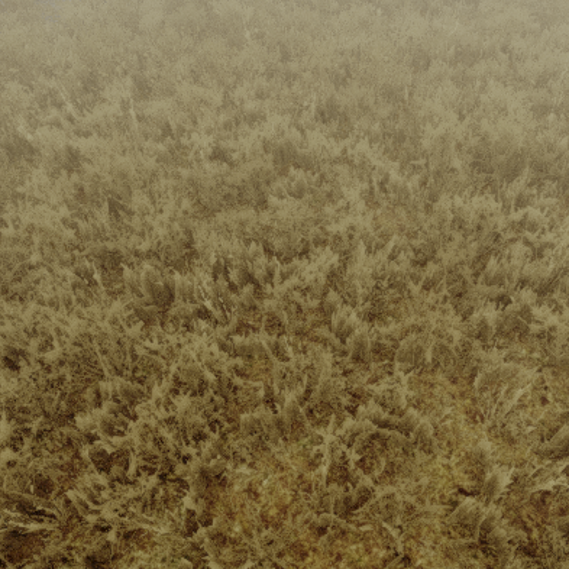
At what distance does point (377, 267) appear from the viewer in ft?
12.4

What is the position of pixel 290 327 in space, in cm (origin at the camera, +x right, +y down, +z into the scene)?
(6, 38, 383)

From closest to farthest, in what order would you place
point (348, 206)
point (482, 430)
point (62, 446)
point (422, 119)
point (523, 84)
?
point (482, 430), point (62, 446), point (348, 206), point (422, 119), point (523, 84)

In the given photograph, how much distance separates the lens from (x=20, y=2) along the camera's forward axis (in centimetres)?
829

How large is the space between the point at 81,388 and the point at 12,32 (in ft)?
19.0

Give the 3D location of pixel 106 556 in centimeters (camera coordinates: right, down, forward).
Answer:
(-110, 169, 277)

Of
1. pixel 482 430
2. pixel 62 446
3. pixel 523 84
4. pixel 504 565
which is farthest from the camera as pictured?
pixel 523 84

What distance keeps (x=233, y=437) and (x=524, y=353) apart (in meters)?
2.33

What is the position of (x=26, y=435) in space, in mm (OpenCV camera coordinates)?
(-1779, 1064, 3252)

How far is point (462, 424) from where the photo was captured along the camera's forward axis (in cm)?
312

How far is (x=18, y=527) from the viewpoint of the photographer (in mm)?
2819

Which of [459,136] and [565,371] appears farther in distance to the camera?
[459,136]

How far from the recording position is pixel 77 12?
792 centimetres

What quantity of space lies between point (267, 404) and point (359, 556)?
1232mm

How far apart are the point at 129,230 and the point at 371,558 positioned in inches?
125

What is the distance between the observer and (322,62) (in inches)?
234

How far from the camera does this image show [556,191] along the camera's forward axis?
15.0ft

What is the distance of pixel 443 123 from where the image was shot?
4600mm

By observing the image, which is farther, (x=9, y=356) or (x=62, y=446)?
(x=9, y=356)

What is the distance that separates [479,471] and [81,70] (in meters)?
6.76

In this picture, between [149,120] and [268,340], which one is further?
[149,120]

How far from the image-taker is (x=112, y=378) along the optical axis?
3.43 m

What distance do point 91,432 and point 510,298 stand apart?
3263 millimetres
